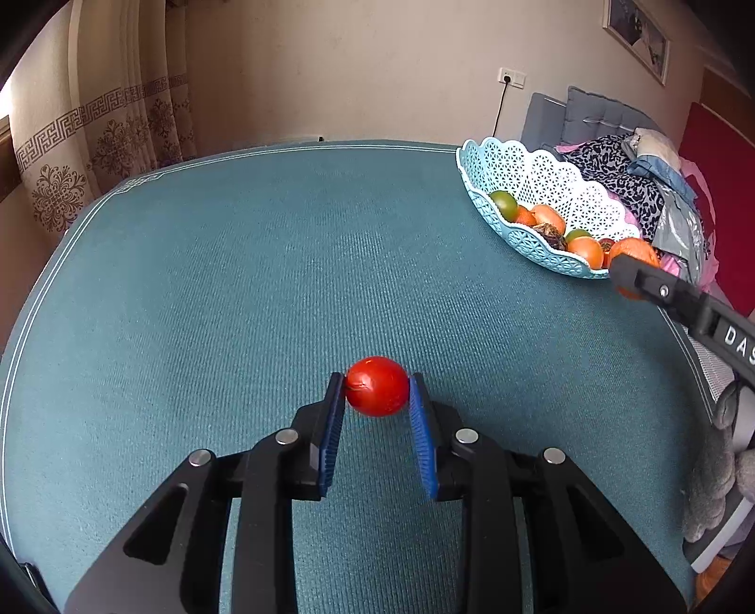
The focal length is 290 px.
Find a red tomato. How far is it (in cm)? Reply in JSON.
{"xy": [376, 380], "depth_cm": 11.5}
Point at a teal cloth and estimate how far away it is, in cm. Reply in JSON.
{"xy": [200, 305], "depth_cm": 17.7}
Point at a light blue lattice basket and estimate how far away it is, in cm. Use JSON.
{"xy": [536, 177], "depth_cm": 29.8}
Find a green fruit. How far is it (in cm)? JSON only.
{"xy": [504, 201], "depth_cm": 20.9}
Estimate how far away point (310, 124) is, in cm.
110.9
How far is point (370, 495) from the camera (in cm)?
11.8
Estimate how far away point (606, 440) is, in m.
0.134
